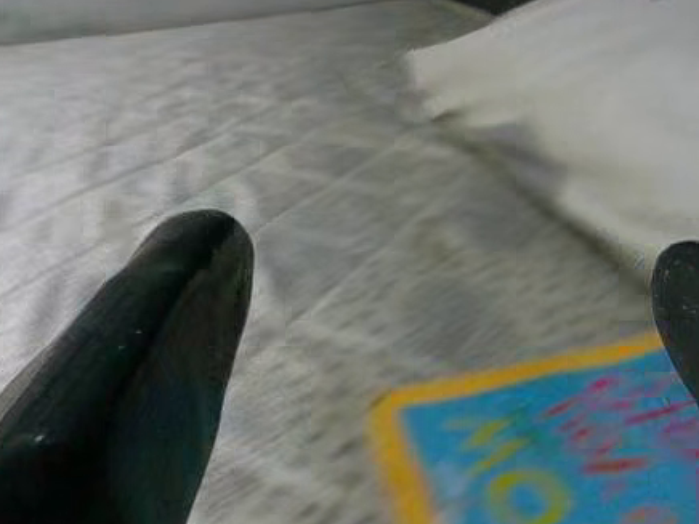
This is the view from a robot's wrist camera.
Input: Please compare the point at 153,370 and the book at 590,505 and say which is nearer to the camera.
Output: the point at 153,370
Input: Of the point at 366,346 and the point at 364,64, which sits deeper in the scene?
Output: the point at 364,64
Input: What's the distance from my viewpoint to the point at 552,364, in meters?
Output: 0.350 m
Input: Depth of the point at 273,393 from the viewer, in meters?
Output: 0.352 m
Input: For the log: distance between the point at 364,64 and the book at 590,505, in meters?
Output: 0.761 m
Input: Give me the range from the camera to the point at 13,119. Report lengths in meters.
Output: 0.829 m
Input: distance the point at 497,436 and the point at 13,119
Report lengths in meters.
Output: 0.753 m
